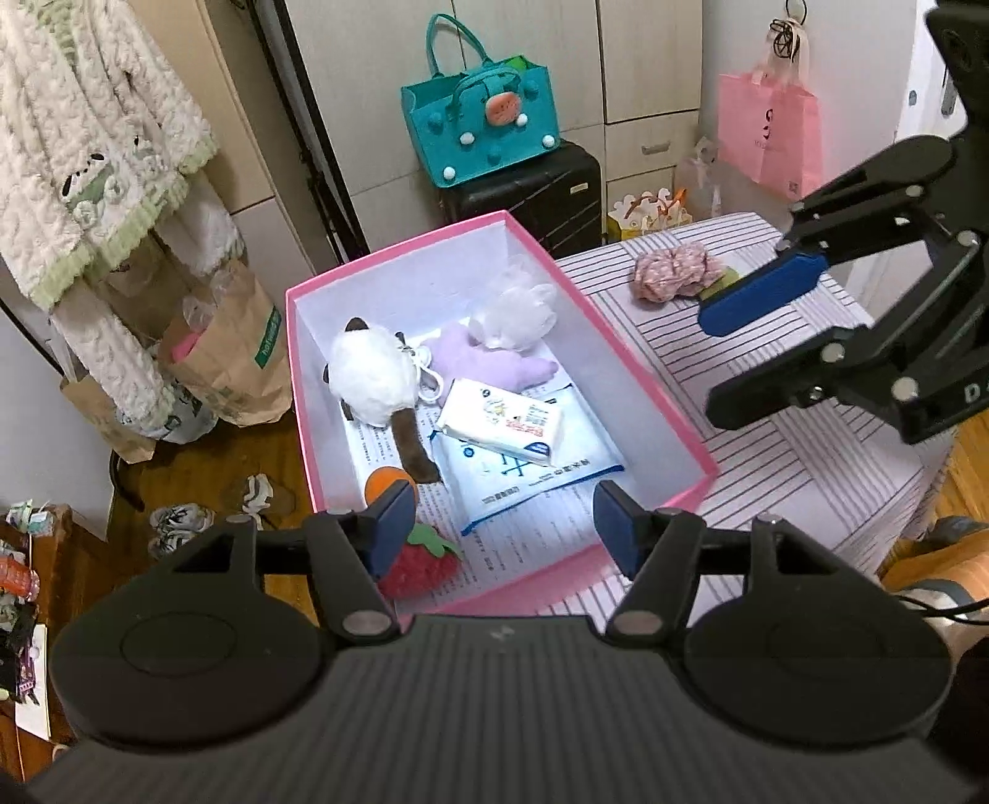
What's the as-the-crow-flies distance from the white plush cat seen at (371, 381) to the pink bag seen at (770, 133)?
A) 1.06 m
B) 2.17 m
A) 1.06 m
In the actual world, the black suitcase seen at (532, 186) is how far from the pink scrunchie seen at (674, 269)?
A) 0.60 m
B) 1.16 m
A) 0.60 m
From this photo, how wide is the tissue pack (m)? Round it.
0.05 m
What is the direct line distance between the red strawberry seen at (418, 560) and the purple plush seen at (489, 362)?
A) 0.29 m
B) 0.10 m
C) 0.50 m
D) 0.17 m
D) 0.17 m
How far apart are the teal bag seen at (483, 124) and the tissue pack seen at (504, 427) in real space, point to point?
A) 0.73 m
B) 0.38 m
A) 0.73 m
